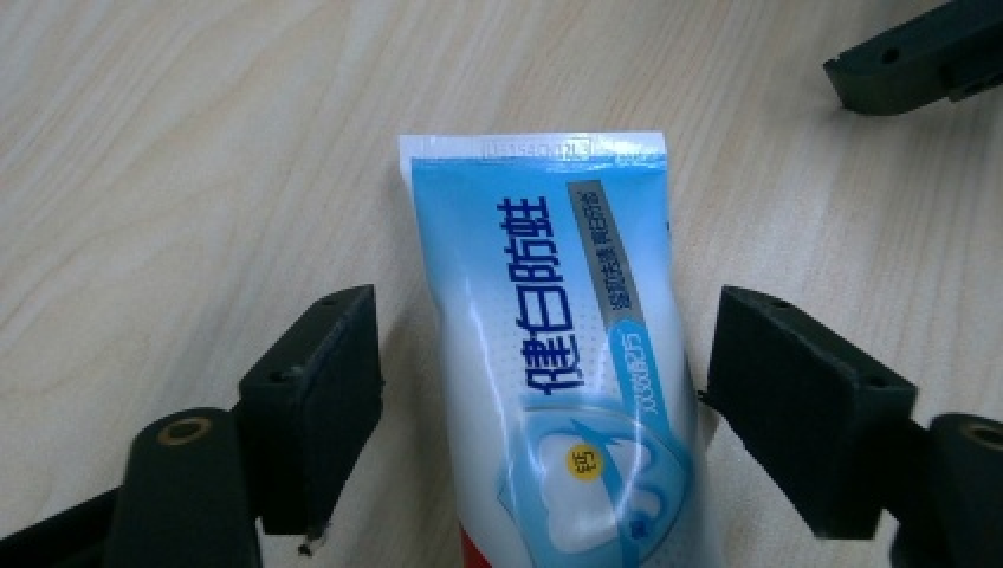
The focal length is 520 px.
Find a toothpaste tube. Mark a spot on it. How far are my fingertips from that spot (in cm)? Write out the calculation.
Where the fingertips would meet: at (545, 318), depth ≈ 11.4 cm
Toothpaste tube: at (540, 207), depth ≈ 10.6 cm
Forward = object depth - fingertip depth = 10.6 - 11.4 = -0.8 cm
Right of the fingertips ≈ -0.2 cm
Down from the fingertips ≈ -2.3 cm
Straight-line distance = √(forward² + right² + down²) = √((-0.8)² + (-0.2)² + (-2.3)²) = 2.4 cm
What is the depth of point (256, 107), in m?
0.126
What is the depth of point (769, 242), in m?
0.118
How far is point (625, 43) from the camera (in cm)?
13.3
